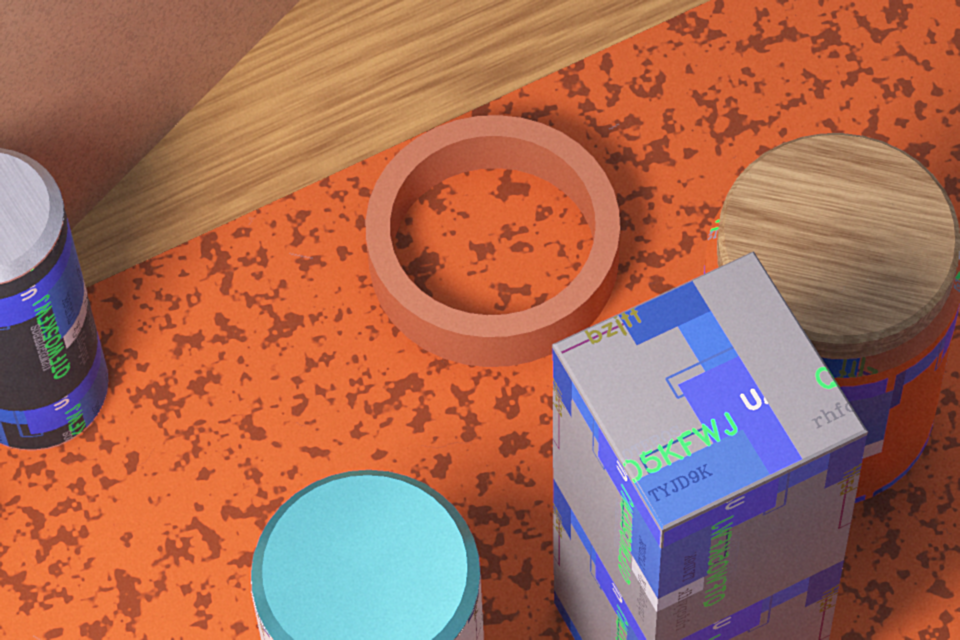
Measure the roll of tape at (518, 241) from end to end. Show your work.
Real size ≈ 9.3 cm
Endpoints: (366, 241), (619, 241)
Size in the image = 619 − 366 = 253 px
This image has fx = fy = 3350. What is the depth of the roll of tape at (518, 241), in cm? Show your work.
Distance = focal length × real size ÷ size in the image = 3350 × 9.3 ÷ 253 = 123.1 cm
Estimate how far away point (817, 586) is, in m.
1.09
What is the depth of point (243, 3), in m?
1.27
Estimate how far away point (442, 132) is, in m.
1.25
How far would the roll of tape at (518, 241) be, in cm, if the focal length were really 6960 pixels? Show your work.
Distance = focal length × real size ÷ size in the image = 6960 × 9.3 ÷ 253 = 255.8 cm
